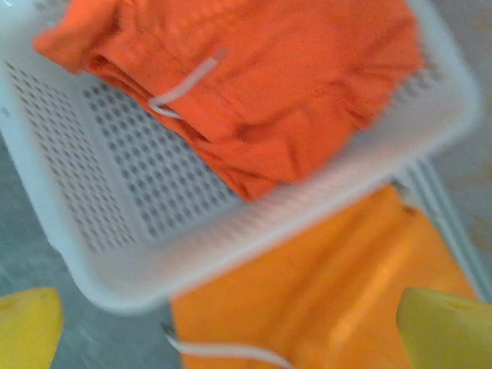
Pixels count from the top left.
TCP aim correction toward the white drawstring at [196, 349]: Left: 1 inch, then down: 7 inches.
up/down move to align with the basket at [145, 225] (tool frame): It's 4 inches down in the gripper's frame.
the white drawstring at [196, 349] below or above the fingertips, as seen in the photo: Below.
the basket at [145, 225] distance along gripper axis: 8 inches.
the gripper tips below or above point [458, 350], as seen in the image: Above.
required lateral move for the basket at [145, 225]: Left.
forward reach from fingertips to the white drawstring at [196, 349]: 5 inches.
